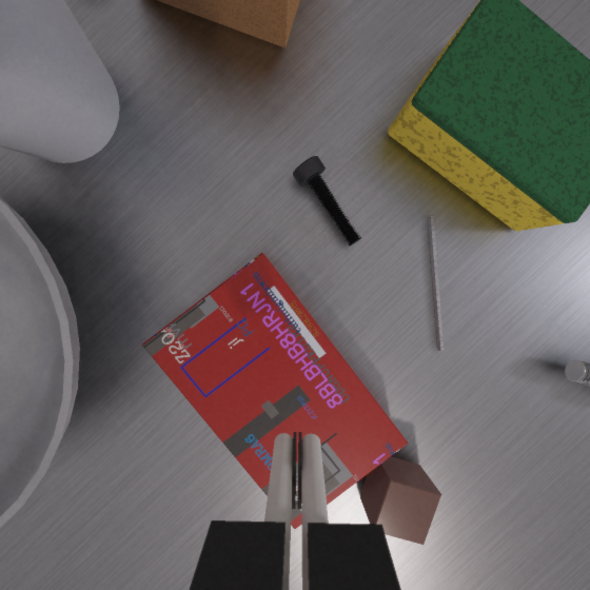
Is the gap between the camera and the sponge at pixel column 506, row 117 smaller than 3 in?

No

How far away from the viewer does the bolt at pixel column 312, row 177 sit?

Approximately 6.7 in

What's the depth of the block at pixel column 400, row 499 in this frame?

Approximately 6.6 in

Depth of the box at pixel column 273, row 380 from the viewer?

Approximately 6.3 in

